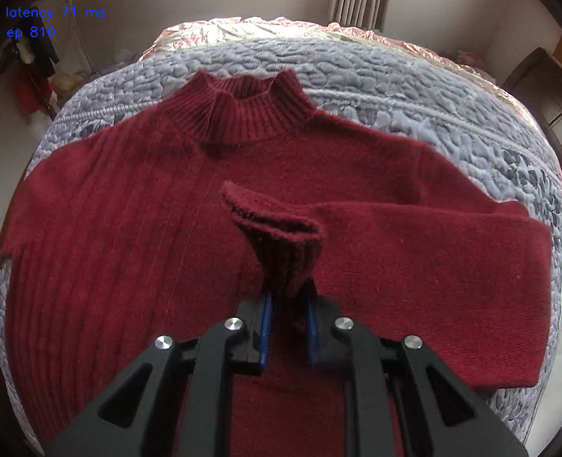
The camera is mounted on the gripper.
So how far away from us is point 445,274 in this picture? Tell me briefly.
Somewhere near 12.1 cm.

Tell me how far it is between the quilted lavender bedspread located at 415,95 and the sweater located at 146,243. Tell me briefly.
approx 27.3 cm

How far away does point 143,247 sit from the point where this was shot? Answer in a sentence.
Point 143,247 sits about 14.5 cm away.

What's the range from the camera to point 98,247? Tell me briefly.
Maybe 14.3 cm.

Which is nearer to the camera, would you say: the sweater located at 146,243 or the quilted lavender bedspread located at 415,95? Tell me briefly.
Closer: the sweater

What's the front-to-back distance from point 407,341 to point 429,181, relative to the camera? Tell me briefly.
Estimated 7.7 cm.

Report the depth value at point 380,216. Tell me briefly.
About 14.2 cm from the camera.

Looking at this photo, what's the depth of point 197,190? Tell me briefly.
Close to 15.8 cm.

